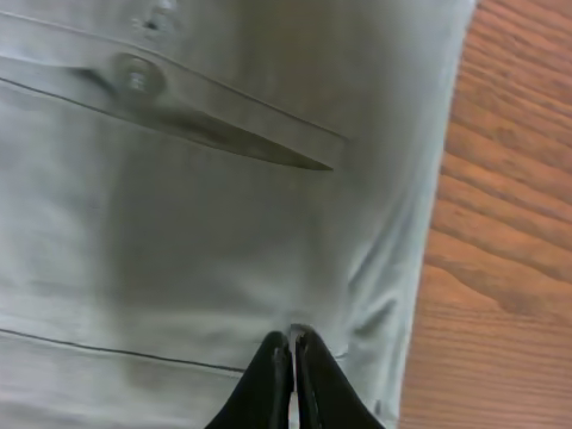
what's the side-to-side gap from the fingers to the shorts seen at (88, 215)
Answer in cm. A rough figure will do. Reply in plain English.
Probably 6 cm left.

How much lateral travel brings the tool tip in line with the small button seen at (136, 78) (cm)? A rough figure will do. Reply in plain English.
My estimate is 5 cm left.

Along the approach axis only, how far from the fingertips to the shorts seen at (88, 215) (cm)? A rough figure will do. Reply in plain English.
It's 4 cm.

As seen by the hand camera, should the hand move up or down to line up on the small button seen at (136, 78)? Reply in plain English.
Direction: up.

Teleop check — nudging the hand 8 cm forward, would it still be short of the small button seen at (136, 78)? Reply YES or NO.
NO

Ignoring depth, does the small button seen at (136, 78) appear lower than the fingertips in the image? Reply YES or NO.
NO.

